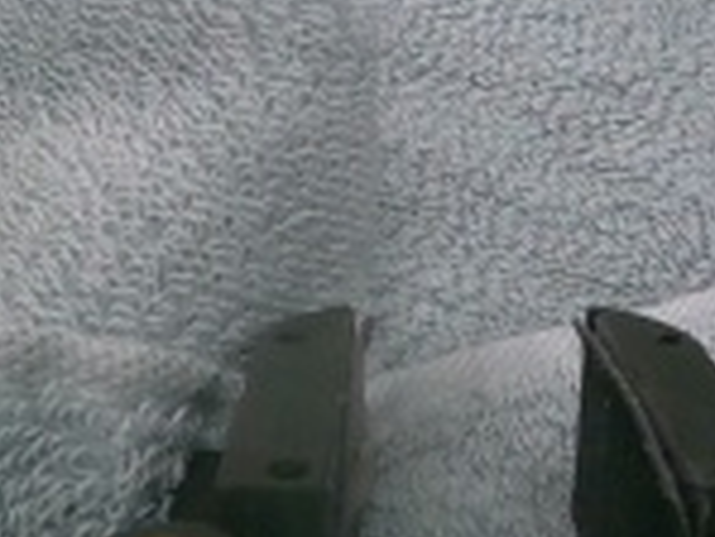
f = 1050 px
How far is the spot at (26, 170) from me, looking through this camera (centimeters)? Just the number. 11.8
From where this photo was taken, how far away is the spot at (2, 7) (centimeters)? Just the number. 13.5
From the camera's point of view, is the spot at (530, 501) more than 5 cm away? yes
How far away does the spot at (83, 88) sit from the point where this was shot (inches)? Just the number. 5.1
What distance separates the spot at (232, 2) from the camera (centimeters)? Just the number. 13.5
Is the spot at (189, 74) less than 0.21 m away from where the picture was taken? yes
